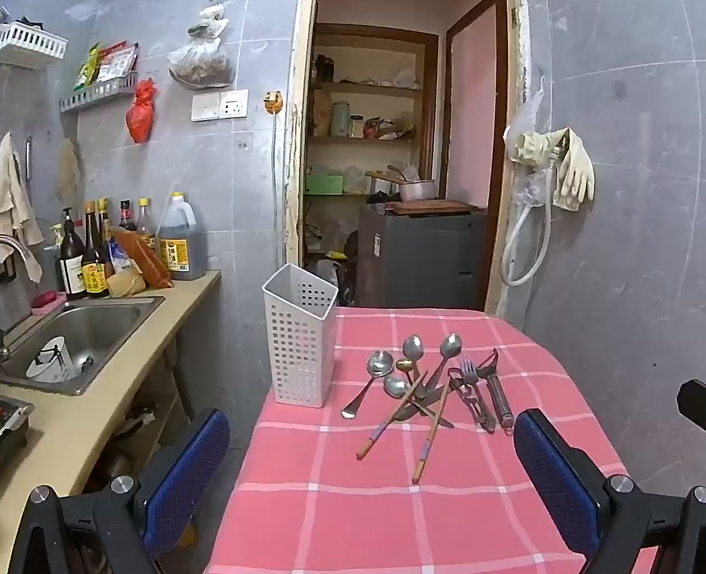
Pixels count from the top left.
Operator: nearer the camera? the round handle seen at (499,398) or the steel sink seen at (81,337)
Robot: round handle
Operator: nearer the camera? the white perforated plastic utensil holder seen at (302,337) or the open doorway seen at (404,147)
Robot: white perforated plastic utensil holder
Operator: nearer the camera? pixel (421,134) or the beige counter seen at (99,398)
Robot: beige counter seen at (99,398)
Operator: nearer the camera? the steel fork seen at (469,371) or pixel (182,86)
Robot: steel fork seen at (469,371)
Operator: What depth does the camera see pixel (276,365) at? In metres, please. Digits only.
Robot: 0.437
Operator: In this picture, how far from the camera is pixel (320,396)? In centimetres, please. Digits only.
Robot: 44.6
